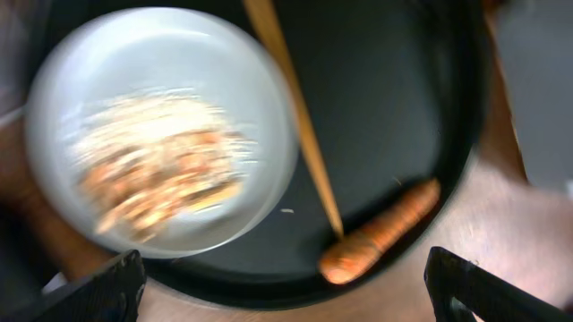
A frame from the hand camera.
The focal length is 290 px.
Which vertical edge of the frame is the closest one to the orange carrot located at (x=380, y=232), right or left? Format: JSON Answer: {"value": "right"}
Scanning the photo from top to bottom, do you reach the wooden chopstick located at (x=300, y=116) after the orange carrot located at (x=380, y=232)? Format: JSON Answer: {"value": "no"}
Should the camera swing left or right to carry the orange carrot located at (x=380, y=232) away from the centre of the view? Format: JSON Answer: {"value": "left"}
